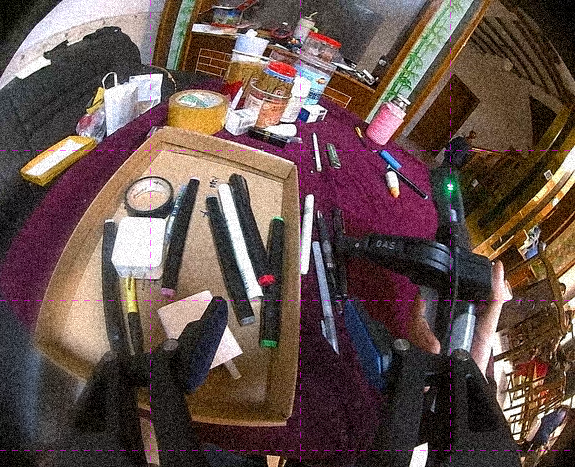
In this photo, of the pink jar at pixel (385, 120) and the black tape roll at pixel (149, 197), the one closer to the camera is the black tape roll.
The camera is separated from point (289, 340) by 16.1 cm.
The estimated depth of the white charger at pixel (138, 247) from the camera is 14.9 cm.
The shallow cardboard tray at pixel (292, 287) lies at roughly 19.0 cm from the camera.
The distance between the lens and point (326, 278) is 24.8 cm.
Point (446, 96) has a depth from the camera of 293.3 cm.
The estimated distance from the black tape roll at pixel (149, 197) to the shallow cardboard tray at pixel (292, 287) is 18.8 cm.
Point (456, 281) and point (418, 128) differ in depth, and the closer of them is point (456, 281).
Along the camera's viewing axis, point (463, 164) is 236.3 cm out.
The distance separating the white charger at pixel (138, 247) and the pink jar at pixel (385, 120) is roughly 68.5 cm.
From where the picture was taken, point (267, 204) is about 27.9 cm away.
